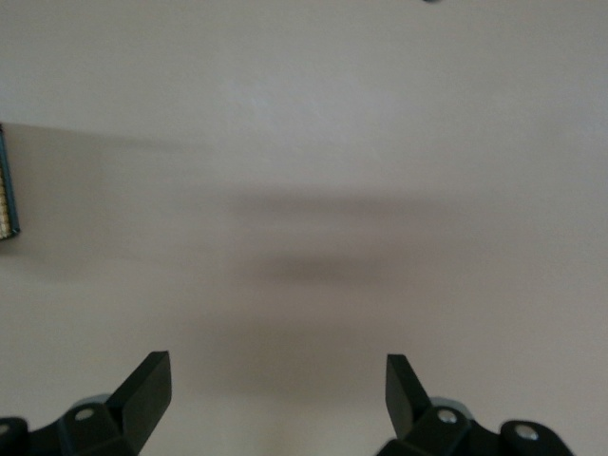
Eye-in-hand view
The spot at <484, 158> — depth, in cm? 49.2 cm
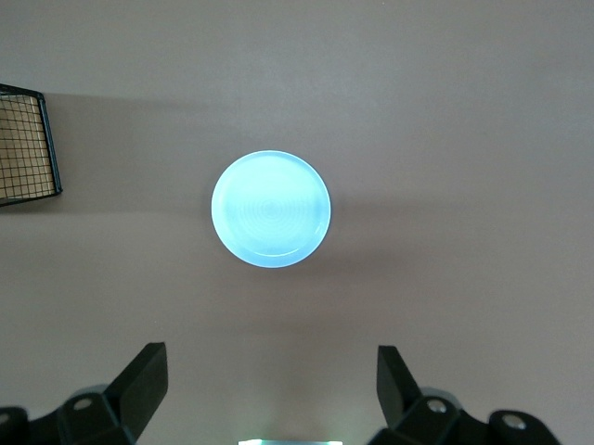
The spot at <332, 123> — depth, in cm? 54.3 cm
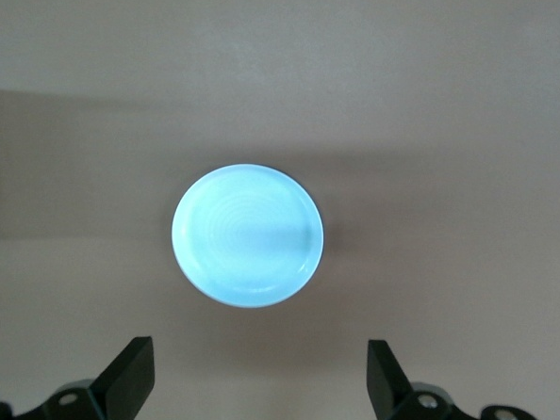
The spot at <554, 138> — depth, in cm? 41.9 cm
